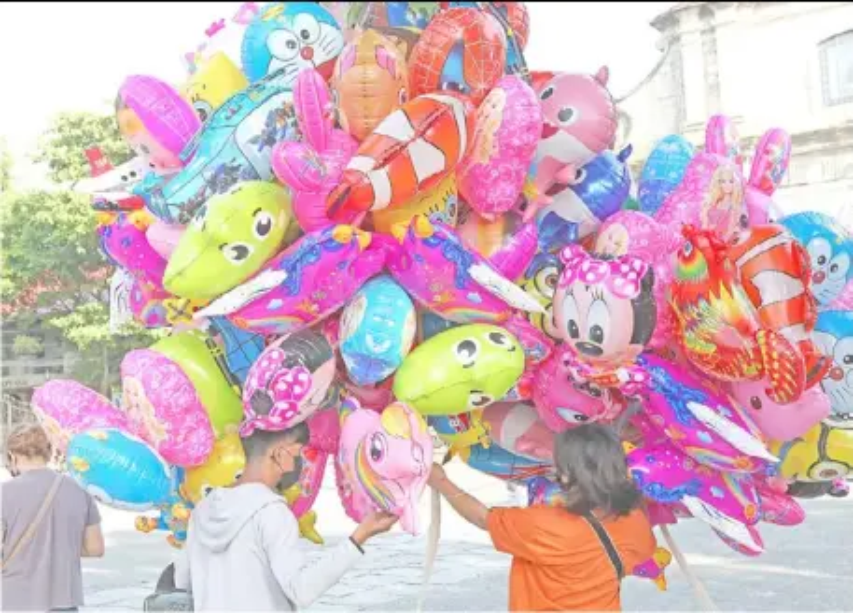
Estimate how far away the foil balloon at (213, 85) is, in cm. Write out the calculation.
Endpoints: (189, 100), (235, 64)
Physical size: about 18.6 cm
Size in the image = sqrt((235 - 189)^2 + (100 - 64)^2) = 58 px
Focal length: about 980 px
Distance from the camera = focal length * physical size / size in the image = 980 * 18.6 / 58 = 314.3 cm
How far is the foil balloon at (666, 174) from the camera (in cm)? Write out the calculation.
Endpoints: (681, 134), (643, 212)
Physical size: about 28.2 cm
Size in the image = sqrt((681 - 643)^2 + (212 - 134)^2) = 87 px
Distance from the camera = focal length * physical size / size in the image = 980 * 28.2 / 87 = 317.7 cm
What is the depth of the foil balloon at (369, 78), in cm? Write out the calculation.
Endpoints: (365, 29), (364, 139)
Physical size: about 30.0 cm
Size in the image = sqrt((365 - 364)^2 + (139 - 29)^2) = 110 px
Distance from the camera = focal length * physical size / size in the image = 980 * 30.0 / 110 = 267.3 cm
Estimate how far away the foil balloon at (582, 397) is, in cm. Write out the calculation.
Endpoints: (531, 400), (623, 400)
Physical size: about 26.5 cm
Size in the image = 623 - 531 = 92 px
Distance from the camera = focal length * physical size / size in the image = 980 * 26.5 / 92 = 282.3 cm
